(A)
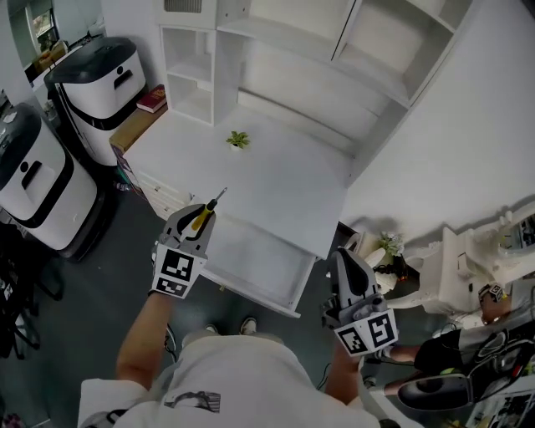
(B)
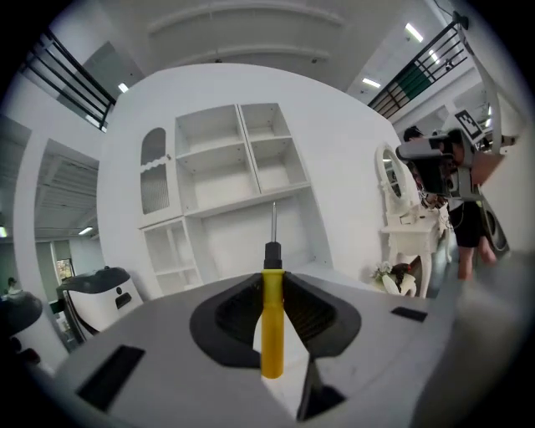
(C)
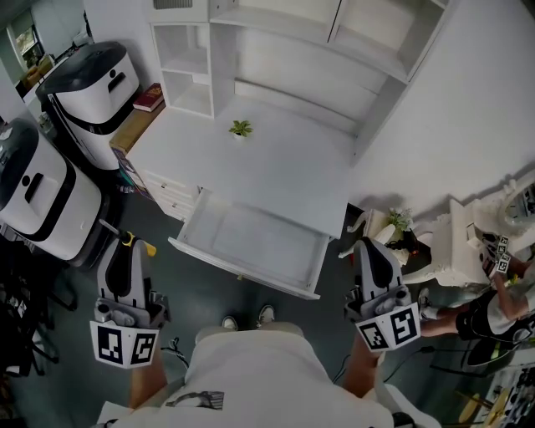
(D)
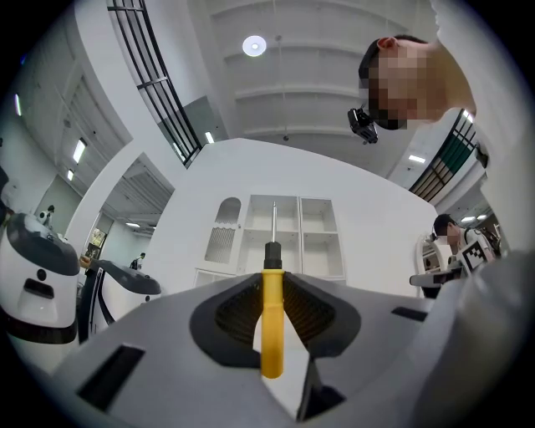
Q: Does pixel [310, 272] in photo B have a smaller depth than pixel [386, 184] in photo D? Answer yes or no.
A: yes
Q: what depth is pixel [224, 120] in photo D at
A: 3.211 meters
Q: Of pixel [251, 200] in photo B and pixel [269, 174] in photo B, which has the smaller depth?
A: pixel [251, 200] in photo B
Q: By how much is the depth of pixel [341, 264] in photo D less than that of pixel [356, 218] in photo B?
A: 0.232 meters
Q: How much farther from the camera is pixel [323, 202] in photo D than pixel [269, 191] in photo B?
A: 0.391 meters
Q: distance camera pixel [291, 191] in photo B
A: 0.706 meters
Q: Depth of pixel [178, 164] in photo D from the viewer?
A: 1.783 meters
